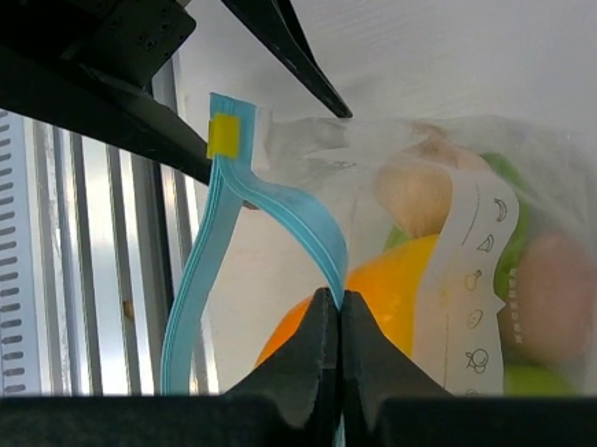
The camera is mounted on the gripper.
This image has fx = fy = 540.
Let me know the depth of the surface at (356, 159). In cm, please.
29.9 centimetres
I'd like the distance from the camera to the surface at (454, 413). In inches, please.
1.3 inches
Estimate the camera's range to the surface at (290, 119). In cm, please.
32.2 centimetres
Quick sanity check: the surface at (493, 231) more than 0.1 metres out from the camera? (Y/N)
Y
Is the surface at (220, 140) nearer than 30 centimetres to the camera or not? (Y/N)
Y
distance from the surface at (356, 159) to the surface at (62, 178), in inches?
8.3 inches
